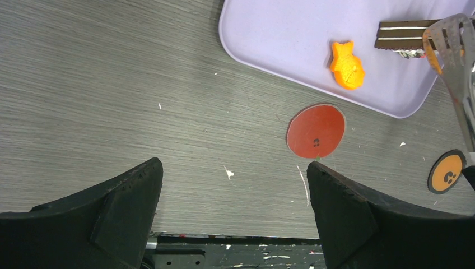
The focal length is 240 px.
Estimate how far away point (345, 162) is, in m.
0.36
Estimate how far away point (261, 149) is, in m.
0.31
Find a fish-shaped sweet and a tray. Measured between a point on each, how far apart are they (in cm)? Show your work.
Fish-shaped sweet: at (345, 66), depth: about 27.9 cm
Tray: at (279, 33), depth: about 26.1 cm
Difference across the image: about 8.5 cm
Depth difference = 27.9 - 26.1 = 1.8 cm
Straight-line distance = sqrt(difference across the image^2 + depth difference^2) = sqrt(8.5^2 + 1.8^2) = 8.7 cm
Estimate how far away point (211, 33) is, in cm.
24.6
